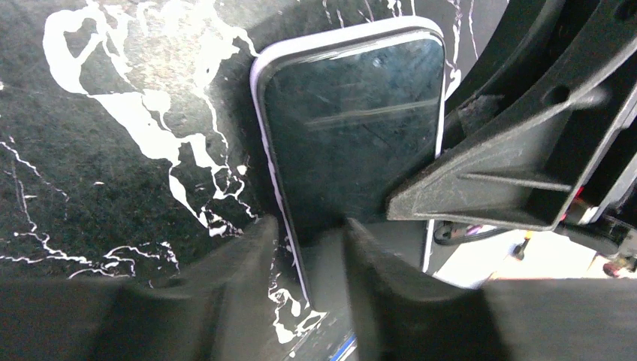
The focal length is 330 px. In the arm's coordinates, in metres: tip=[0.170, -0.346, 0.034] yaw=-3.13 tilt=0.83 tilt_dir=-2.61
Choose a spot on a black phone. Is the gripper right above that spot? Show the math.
Black phone: pixel (348, 83)
Going straight down, the gripper lands at: (307, 222)
Gap right in the image ≈ 0.009 m
Gap up in the image ≈ 0.063 m
Image right, in the arm's axes = (cos(yaw), sin(yaw)) = (cos(-3.13), sin(-3.13)) = (-1.000, -0.012)
Image up, in the arm's axes = (-sin(yaw), cos(yaw)) = (0.012, -1.000)
Move = gap right × image right + gap up × image up = 0.009 × (-1.000, -0.012) + 0.063 × (0.012, -1.000) = (-0.008, -0.063) m
New position = tip + move = (0.170, -0.346) + (-0.008, -0.063) = (0.162, -0.409) m
Length of the move = √((-0.008)² + (-0.063)²) = 0.064 m
Lined up (within 0.02 m)? 0.064 ≥ 0.02, so no
